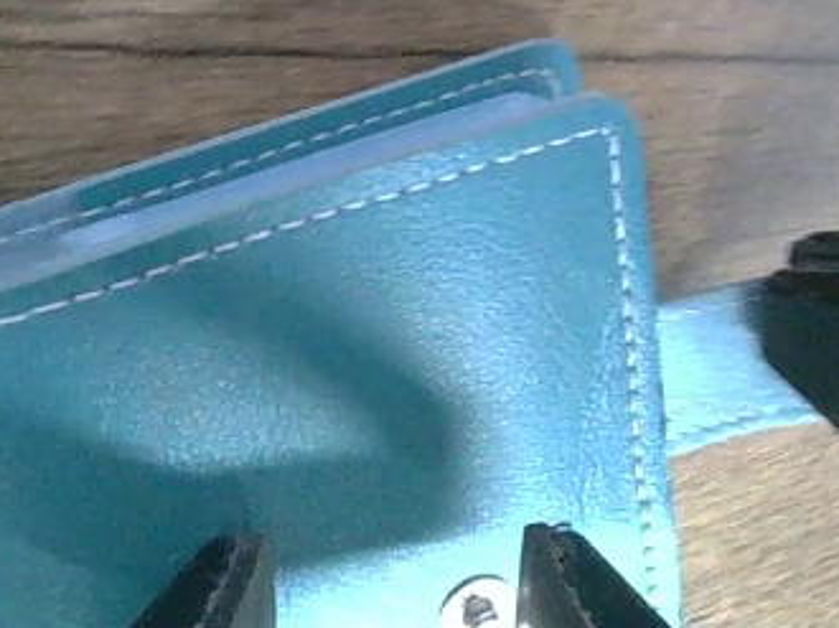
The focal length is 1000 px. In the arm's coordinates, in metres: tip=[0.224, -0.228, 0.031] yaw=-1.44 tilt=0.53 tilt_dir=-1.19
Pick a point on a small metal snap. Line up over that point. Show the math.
Small metal snap: pixel (471, 611)
Spot straight below the gripper: (371, 562)
Offset right in the picture ≈ 0.012 m
Offset up in the picture ≈ -0.010 m
Picture right, in the arm's axes = (cos(yaw), sin(yaw)) = (cos(-1.44), sin(-1.44)) = (0.130, -0.991)
Picture up, in the arm's axes = (-sin(yaw), cos(yaw)) = (0.991, 0.130)
Move = offset right × picture right + offset up × picture up = 0.012 × (0.130, -0.991) + (-0.010) × (0.991, 0.130) = (-0.008, -0.013) m
Goal = tip + move = (0.224, -0.228) + (-0.008, -0.013) = (0.216, -0.241) m
Distance to move = √((-0.008)² + (-0.013)²) = 0.015 m
Lined up already (within 0.02 m)? 0.015 < 0.02, so yes
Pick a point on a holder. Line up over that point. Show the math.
Holder: pixel (278, 352)
Spot straight below the gripper: (371, 562)
Offset right in the picture ≈ -0.008 m
Offset up in the picture ≈ 0.024 m
Picture right, in the arm's axes = (cos(yaw), sin(yaw)) = (cos(-1.44), sin(-1.44)) = (0.130, -0.991)
Picture up, in the arm's axes = (-sin(yaw), cos(yaw)) = (0.991, 0.130)
Move = offset right × picture right + offset up × picture up = -0.008 × (0.130, -0.991) + 0.024 × (0.991, 0.130) = (0.023, 0.011) m
Goal = tip + move = (0.224, -0.228) + (0.023, 0.011) = (0.247, -0.217) m
Distance to move = √(0.023² + 0.011²) = 0.025 m
Lined up already (within 0.02 m)? 0.025 ≥ 0.02, so no
